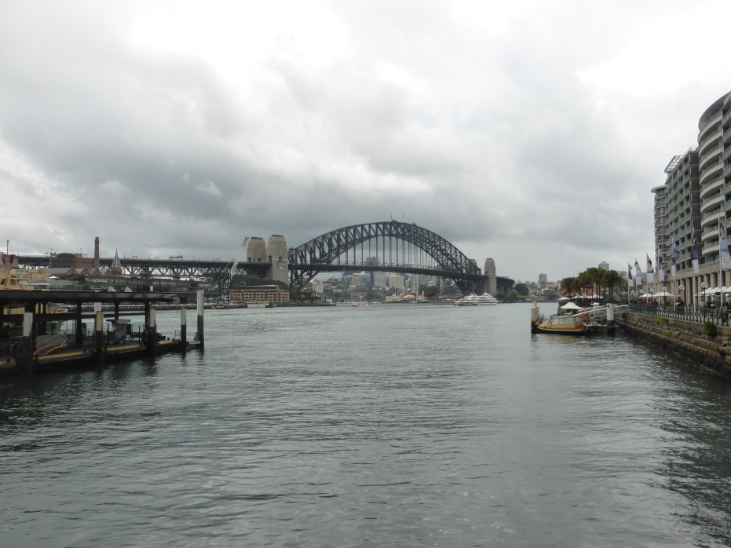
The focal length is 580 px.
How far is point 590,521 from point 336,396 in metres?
15.7

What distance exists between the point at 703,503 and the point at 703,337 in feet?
83.6

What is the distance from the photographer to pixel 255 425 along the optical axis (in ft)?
62.9

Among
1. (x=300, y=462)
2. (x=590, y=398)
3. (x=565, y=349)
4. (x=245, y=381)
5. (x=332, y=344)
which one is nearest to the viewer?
(x=300, y=462)

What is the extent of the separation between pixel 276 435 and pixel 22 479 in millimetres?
6680

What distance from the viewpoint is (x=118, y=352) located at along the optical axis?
39.6 metres

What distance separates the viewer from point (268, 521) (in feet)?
36.0

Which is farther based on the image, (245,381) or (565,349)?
(565,349)

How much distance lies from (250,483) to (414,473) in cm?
378

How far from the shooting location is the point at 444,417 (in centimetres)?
1999

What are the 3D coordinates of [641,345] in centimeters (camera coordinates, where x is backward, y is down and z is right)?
(-4816, 598, 2294)

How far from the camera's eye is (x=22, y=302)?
39.8m

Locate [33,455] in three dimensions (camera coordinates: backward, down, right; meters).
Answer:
(-15.90, 4.96, -9.05)

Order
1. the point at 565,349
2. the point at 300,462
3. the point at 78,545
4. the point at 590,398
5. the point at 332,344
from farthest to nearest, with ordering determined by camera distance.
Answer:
the point at 332,344
the point at 565,349
the point at 590,398
the point at 300,462
the point at 78,545

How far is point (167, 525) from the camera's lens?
10.8m

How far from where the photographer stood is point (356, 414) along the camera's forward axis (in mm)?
21003

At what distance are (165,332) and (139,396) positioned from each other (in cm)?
5590

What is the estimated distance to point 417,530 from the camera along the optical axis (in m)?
10.4

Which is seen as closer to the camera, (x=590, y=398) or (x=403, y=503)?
(x=403, y=503)

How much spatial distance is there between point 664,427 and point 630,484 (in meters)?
6.61

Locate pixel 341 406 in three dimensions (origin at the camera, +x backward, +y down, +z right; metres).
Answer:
(-22.71, 5.17, -0.92)

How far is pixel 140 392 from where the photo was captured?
26969mm

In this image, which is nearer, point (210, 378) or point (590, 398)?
point (590, 398)
